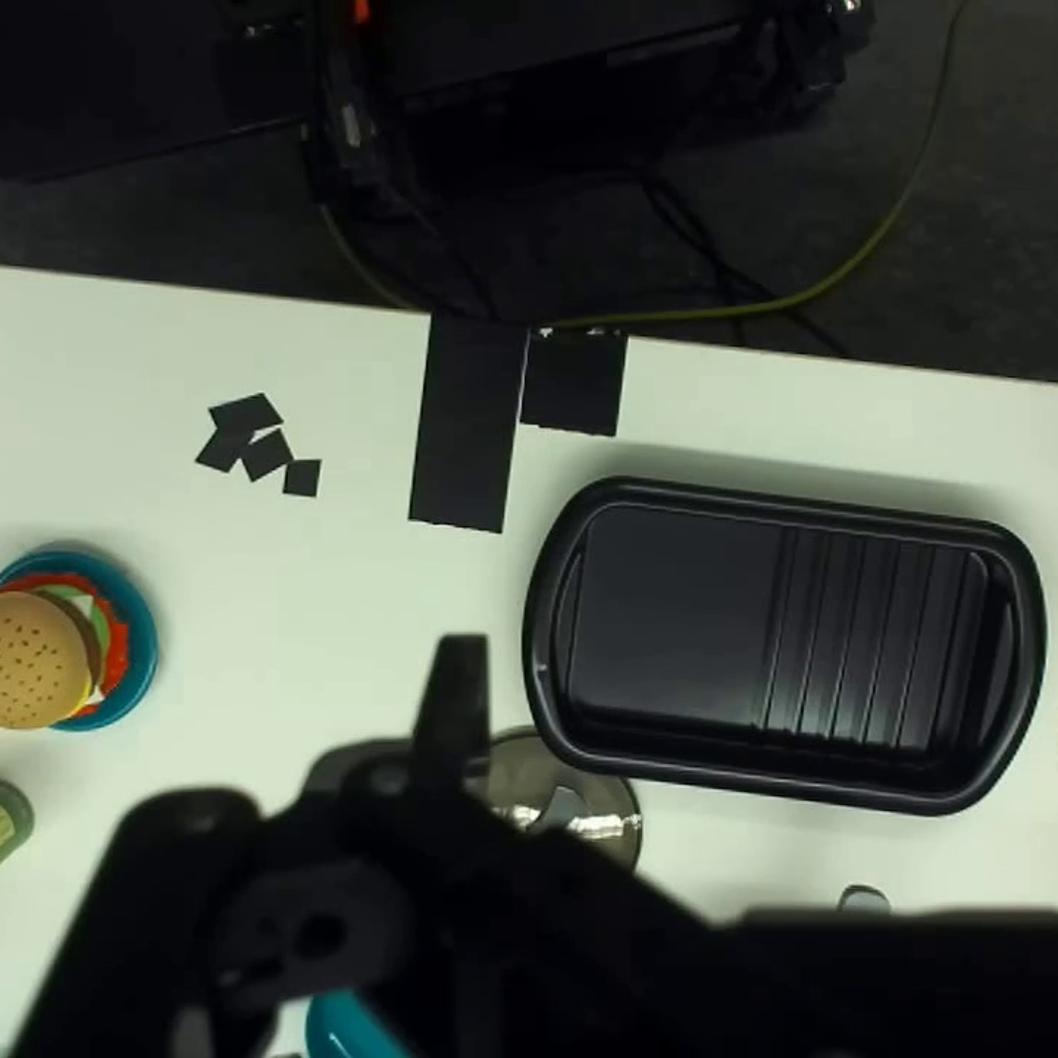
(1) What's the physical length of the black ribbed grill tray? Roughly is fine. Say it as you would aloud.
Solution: ten inches
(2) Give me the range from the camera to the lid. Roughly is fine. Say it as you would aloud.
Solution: twenty-three inches
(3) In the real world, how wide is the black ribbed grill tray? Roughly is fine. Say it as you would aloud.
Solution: six inches
